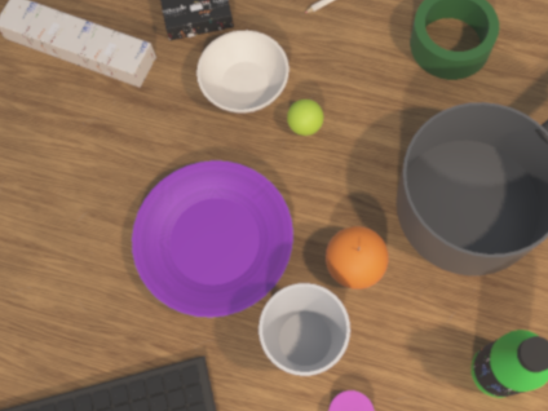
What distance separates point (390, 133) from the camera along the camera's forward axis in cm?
87.2

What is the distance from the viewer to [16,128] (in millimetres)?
900

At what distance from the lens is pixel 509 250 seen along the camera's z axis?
2.682ft

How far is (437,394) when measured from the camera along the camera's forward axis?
778 mm

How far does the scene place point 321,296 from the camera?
753 millimetres

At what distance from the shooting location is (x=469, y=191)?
841 mm

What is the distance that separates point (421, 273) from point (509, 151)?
178 mm

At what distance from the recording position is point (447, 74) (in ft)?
2.880

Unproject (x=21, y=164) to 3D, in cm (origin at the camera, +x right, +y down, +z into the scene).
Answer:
(-30.3, -4.9, 88.4)

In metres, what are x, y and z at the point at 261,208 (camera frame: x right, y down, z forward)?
(-0.014, 0.004, 0.841)

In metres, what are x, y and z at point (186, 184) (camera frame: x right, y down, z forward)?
(-0.101, -0.025, 0.850)

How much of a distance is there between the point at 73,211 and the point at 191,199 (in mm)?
141

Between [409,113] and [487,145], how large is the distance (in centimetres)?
10.0

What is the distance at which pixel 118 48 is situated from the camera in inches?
34.92

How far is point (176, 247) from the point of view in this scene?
838 millimetres
